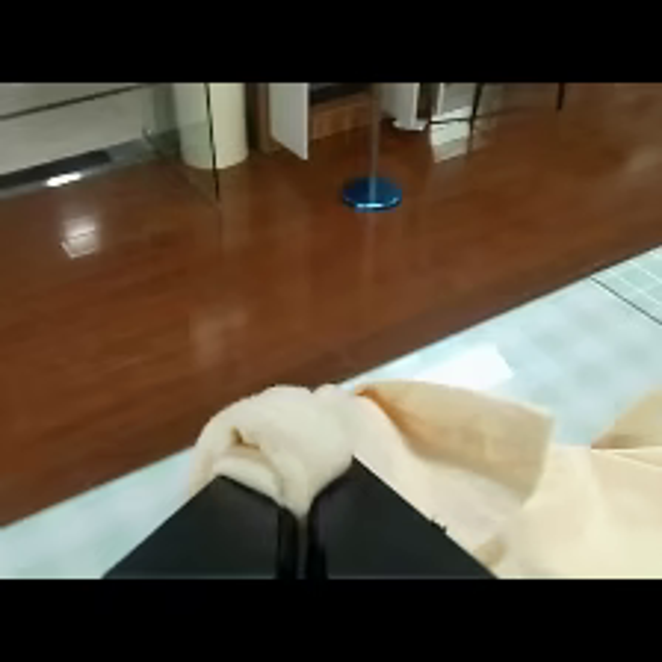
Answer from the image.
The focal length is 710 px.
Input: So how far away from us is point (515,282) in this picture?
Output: 241.0 cm
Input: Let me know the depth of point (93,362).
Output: 210.3 cm
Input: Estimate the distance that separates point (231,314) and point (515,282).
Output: 96.5 cm
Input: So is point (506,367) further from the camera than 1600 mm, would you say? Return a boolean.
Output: false
